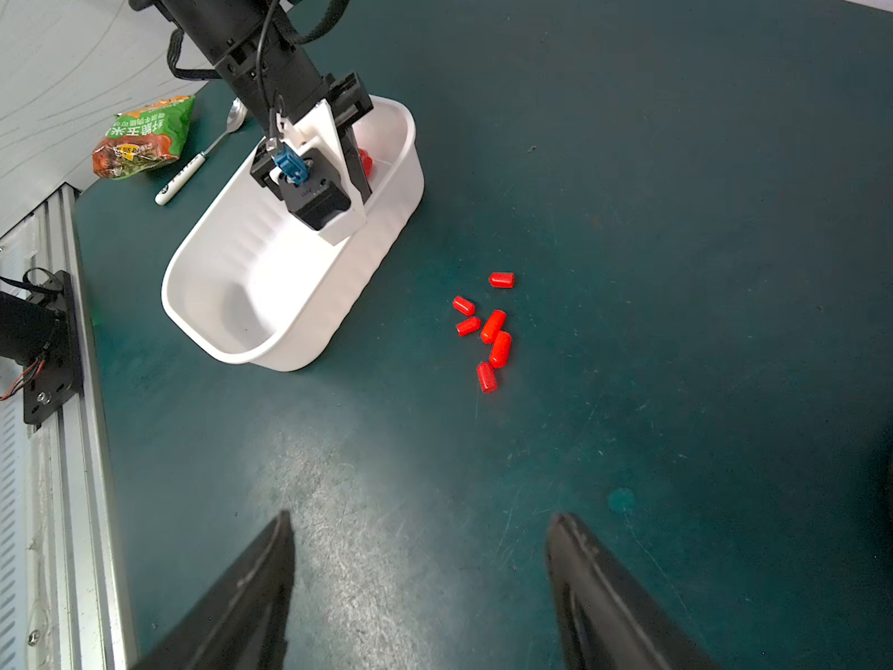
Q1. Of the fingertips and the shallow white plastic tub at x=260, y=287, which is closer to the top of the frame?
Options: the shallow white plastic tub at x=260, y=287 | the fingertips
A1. the shallow white plastic tub at x=260, y=287

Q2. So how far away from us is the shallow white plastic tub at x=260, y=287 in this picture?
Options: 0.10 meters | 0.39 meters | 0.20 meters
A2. 0.39 meters

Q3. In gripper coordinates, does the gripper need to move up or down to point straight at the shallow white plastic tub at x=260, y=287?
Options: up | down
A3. down

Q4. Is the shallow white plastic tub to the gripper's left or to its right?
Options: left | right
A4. left

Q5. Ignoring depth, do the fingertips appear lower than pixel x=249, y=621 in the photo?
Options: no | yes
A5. no

